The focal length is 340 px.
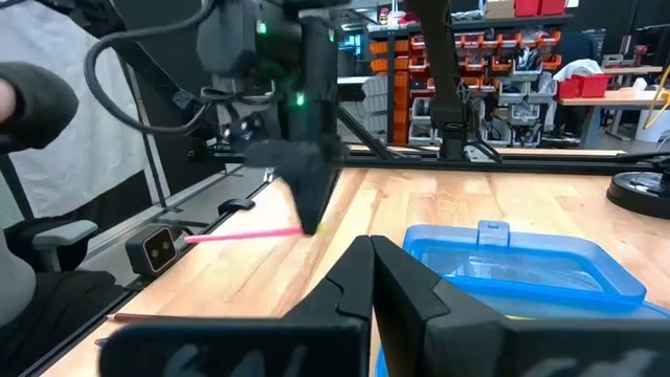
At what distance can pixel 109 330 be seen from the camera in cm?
32.0

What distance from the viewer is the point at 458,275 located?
0.34 metres

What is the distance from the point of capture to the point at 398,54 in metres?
2.35

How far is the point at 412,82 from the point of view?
2.35 metres

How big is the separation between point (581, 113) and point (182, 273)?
2402mm

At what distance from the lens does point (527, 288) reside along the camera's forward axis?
30.3 cm

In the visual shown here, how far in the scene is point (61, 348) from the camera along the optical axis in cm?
30.5

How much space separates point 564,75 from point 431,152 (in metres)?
1.72

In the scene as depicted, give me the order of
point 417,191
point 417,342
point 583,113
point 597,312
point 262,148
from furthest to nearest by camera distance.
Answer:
1. point 583,113
2. point 417,191
3. point 597,312
4. point 262,148
5. point 417,342

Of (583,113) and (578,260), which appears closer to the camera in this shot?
(578,260)

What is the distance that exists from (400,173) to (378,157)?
0.07 metres

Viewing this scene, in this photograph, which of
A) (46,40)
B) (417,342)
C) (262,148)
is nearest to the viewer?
(417,342)

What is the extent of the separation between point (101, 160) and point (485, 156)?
220.6 cm

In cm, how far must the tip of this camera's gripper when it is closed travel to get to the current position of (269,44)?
21.3

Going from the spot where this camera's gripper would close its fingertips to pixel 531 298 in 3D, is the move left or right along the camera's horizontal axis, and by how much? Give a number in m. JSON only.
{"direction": "right", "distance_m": 0.164}

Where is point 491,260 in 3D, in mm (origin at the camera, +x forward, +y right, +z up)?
(394, 180, -82)

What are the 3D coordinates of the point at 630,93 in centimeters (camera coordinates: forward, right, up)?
(183.9, 160.6, 52.6)

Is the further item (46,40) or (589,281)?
(46,40)

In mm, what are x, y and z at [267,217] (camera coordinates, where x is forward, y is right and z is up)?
(532, -108, -43)

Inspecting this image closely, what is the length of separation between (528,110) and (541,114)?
0.09m

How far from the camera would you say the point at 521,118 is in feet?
6.57

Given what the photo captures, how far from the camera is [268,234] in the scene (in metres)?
0.48

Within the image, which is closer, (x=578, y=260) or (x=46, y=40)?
(x=578, y=260)

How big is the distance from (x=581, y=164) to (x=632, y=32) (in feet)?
11.44

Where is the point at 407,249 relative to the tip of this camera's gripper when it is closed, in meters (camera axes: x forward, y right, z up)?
(0.287, 0.072, -0.051)

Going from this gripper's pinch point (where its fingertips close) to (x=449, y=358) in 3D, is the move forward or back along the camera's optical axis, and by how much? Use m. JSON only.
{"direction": "back", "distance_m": 0.060}

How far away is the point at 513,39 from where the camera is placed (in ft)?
6.12
